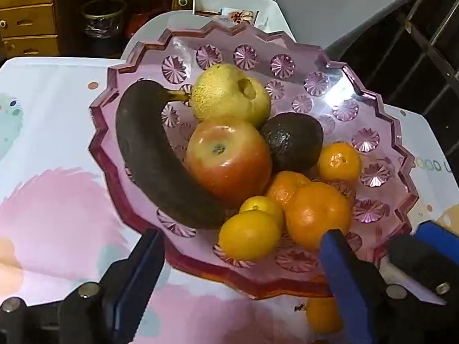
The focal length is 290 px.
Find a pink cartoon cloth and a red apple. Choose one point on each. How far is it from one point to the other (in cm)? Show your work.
Pink cartoon cloth: pixel (23, 200), depth ≈ 19.5 cm
Red apple: pixel (227, 158), depth ≈ 19.4 cm
Gap across the image ≈ 18.3 cm
Depth gap = 19.5 - 19.4 = 0.1 cm
Total distance = sqrt(gap across the image^2 + depth gap^2) = sqrt(18.3^2 + 0.1^2) = 18.3 cm
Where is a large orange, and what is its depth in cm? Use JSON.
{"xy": [316, 215], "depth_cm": 17.7}
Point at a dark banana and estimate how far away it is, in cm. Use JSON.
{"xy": [153, 163], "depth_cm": 16.8}
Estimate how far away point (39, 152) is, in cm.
22.4
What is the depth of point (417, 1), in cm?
54.3
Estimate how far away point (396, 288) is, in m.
0.07
